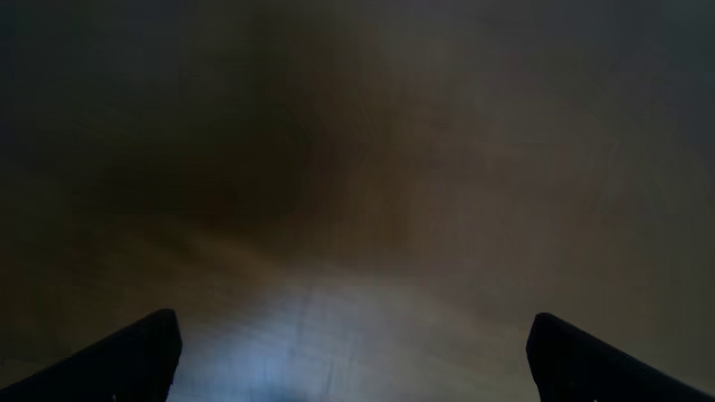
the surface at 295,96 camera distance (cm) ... 22.2
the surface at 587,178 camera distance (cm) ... 27.4
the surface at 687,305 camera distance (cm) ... 28.7
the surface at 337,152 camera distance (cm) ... 22.6
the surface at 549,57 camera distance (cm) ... 27.5
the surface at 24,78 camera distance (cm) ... 18.7
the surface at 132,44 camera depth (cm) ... 20.1
